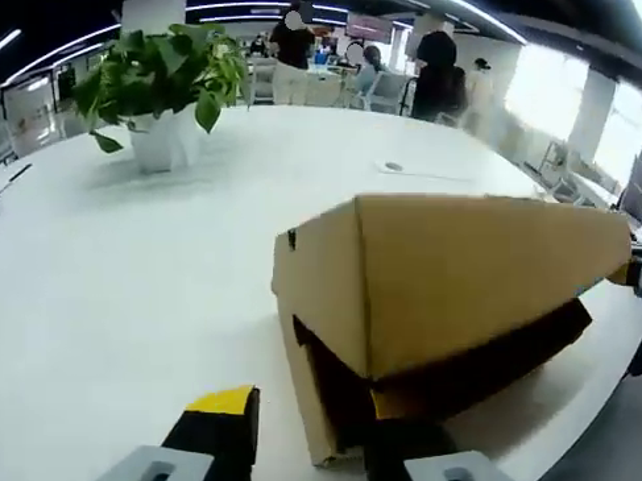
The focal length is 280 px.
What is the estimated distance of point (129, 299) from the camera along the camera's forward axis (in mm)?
244

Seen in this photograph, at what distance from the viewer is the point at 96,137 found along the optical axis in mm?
407

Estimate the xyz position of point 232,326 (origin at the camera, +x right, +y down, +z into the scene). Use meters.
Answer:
(-0.083, 0.080, 0.242)

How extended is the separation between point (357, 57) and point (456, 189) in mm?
2954

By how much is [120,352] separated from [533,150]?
16.828ft

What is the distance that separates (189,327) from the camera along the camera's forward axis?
0.233m

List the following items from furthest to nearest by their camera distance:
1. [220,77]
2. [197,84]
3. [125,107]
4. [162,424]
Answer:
[220,77] → [197,84] → [125,107] → [162,424]

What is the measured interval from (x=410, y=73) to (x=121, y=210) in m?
3.715

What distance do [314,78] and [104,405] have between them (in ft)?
10.152

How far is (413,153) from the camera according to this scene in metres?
0.691

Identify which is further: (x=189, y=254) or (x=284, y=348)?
(x=189, y=254)

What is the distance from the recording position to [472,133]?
9.274ft

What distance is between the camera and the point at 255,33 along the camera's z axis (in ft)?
14.773

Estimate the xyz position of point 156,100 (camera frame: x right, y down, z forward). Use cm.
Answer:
(-26.0, -23.1, 34.8)

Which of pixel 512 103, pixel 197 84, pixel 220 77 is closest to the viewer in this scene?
pixel 197 84

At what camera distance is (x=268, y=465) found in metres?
0.149

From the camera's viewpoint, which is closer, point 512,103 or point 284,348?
point 284,348

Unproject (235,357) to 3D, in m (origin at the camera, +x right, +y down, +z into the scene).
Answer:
(-0.074, 0.101, 0.217)

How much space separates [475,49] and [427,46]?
393.2cm

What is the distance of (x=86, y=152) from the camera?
579mm

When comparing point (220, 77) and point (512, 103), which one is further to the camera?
point (512, 103)

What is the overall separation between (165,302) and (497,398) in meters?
0.353

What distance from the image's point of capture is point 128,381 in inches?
6.96
